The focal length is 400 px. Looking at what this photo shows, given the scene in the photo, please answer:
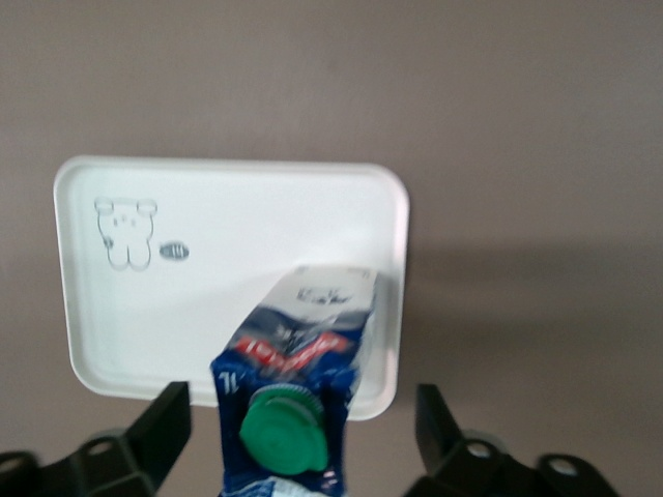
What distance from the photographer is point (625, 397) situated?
1.086ft

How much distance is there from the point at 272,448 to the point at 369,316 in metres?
0.097

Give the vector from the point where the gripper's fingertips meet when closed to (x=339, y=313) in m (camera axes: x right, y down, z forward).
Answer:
(0.014, -0.023, 0.067)

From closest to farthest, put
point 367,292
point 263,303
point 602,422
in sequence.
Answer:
point 263,303 → point 367,292 → point 602,422

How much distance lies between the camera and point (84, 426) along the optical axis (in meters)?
0.401

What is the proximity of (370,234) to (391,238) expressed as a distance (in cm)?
1.7

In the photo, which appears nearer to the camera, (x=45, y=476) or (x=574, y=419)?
(x=45, y=476)

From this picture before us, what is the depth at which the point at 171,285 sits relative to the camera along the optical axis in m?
0.361

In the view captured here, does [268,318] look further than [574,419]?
No

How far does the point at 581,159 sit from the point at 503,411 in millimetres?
218

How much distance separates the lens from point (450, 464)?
101mm

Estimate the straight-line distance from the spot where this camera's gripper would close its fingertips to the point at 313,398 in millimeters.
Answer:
5

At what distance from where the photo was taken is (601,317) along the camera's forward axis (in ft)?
1.059

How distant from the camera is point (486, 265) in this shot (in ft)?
1.073

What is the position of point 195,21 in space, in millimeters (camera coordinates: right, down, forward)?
(-113, -186, 323)

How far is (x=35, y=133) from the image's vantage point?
35.5 cm

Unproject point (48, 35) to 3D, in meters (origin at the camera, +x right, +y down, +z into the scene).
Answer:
(-0.244, -0.183, 0.339)

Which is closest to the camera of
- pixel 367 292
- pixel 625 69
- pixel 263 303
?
pixel 263 303

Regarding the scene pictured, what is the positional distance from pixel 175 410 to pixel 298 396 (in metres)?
0.049

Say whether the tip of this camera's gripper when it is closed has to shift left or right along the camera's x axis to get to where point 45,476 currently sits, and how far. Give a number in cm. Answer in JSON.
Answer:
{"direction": "left", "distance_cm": 6.4}

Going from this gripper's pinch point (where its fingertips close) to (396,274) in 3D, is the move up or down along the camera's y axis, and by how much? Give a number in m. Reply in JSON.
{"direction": "up", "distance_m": 0.039}

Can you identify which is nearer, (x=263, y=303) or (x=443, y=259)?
(x=263, y=303)

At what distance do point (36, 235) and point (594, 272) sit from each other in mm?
490

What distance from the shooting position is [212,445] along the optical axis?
0.387 meters

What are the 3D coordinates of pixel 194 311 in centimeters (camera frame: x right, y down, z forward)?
(-12.7, 5.5, 36.2)

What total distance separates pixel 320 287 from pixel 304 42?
194mm

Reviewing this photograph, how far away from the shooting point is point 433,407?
12.9cm
